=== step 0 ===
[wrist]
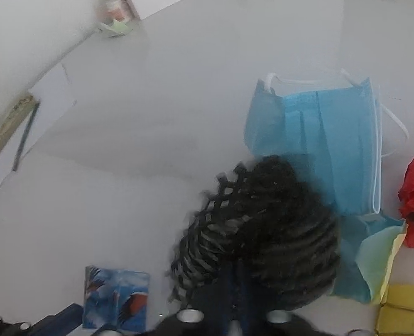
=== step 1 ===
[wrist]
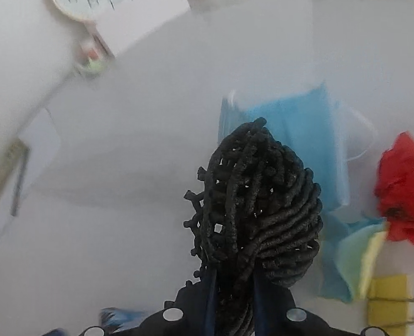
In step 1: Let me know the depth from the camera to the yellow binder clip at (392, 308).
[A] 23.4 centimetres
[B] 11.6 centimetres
B
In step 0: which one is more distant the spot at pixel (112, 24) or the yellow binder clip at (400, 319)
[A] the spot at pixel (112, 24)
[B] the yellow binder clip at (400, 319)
A
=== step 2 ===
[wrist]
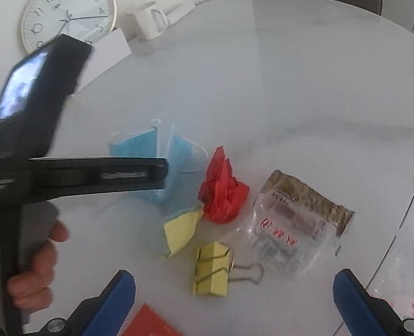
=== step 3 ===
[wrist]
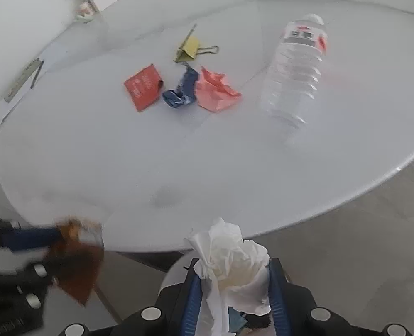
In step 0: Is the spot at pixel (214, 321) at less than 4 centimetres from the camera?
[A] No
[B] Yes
A
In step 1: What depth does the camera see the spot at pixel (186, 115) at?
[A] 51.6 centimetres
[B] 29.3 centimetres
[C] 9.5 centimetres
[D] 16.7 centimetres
B
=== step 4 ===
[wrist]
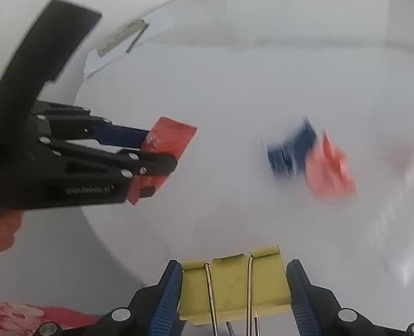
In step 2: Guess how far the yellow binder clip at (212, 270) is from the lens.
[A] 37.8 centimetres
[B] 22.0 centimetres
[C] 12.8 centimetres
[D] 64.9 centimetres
B
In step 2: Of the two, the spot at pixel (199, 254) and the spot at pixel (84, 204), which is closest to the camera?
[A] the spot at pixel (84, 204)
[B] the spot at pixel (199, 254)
B
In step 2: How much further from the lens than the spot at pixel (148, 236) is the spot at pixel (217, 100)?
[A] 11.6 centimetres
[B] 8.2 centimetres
A
